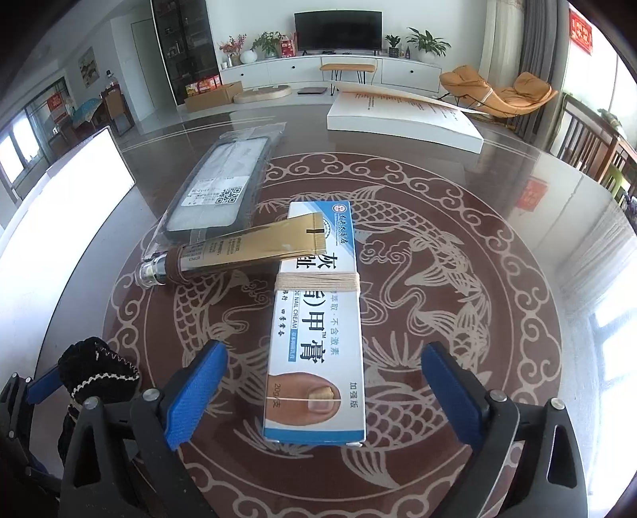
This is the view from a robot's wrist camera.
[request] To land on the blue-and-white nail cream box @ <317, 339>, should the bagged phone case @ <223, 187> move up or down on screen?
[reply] down
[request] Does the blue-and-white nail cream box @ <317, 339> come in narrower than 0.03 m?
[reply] no
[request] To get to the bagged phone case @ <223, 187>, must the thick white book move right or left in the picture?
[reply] left
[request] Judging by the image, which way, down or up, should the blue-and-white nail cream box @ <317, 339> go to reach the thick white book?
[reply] up
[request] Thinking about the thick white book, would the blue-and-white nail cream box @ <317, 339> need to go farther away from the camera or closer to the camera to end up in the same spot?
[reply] farther
